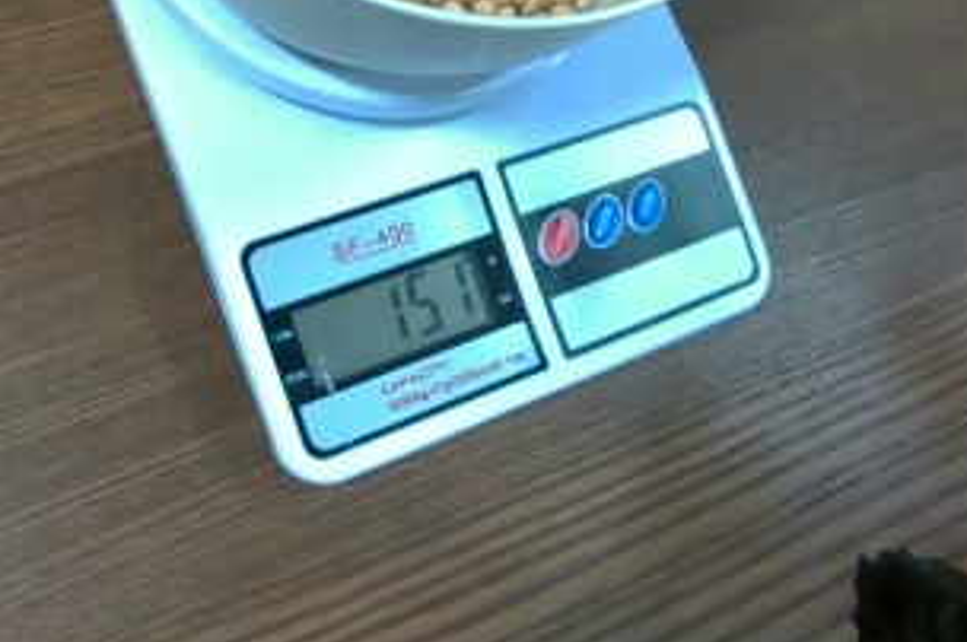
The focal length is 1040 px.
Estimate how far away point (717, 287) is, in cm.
29.0
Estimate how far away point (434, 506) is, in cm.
26.9
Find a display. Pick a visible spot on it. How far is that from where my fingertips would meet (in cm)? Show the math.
Where the fingertips would meet: pixel (395, 603), depth ≈ 9.5 cm
Display: pixel (421, 303), depth ≈ 26.3 cm
Ahead = object depth - fingertip depth = 26.3 - 9.5 = 16.8 cm
Right of the fingertips ≈ 0.5 cm
Down from the fingertips ≈ -1.7 cm
Straight-line distance = √(ahead² + right² + down²) = √(16.8² + 0.5² + (-1.7)²) = 16.9 cm
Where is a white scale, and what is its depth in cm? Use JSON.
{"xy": [478, 233], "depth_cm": 27.1}
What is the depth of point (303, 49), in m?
0.228
